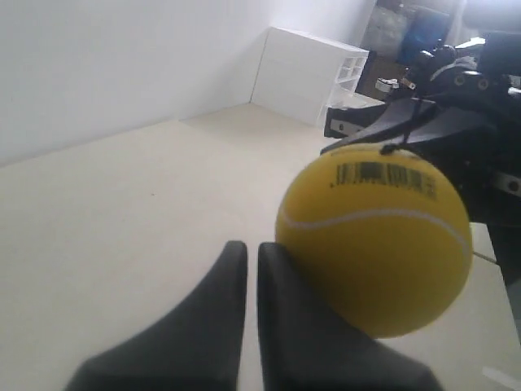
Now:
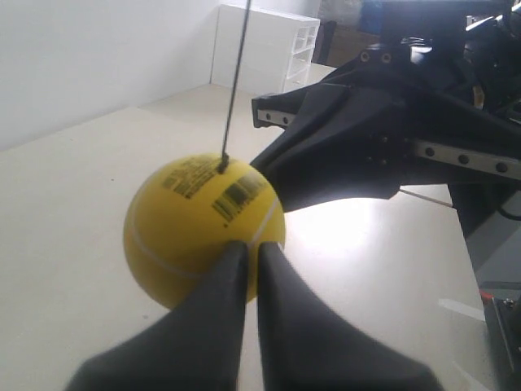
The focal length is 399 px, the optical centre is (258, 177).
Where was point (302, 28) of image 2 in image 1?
[348, 58]
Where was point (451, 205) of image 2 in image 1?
[495, 261]
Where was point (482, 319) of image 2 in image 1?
out of view
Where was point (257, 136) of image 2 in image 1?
[295, 163]
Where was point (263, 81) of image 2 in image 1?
[303, 107]
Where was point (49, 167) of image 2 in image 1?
[91, 174]
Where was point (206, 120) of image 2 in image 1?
[245, 141]
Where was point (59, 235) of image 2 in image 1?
[97, 248]
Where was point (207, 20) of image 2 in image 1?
[255, 42]
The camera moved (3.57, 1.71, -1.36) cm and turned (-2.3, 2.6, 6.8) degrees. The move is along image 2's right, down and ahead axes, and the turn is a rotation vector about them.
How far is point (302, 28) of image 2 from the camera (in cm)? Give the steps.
Same point in image 1: (348, 58)
Lens distortion: small
Without the rotation = (348, 58) rotated by (2.3, -2.6, -6.8) degrees = (315, 33)
Disparity in x = 315 - 302 = 13 px
Pixels from centre = 315 - 258 = 57 px
Depth = (focal length * move right - pixels from centre * move ahead) / disparity = (399 * 3.57 - 57 * (-1.36)) / 13 = (1424.43 - (-77.52)) / 13 = 1501.95 / 13 = 115.5 cm
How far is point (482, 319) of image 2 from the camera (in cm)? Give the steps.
Same point in image 1: out of view, so can't triangulate
Depth by eye ≈ 45.7 cm
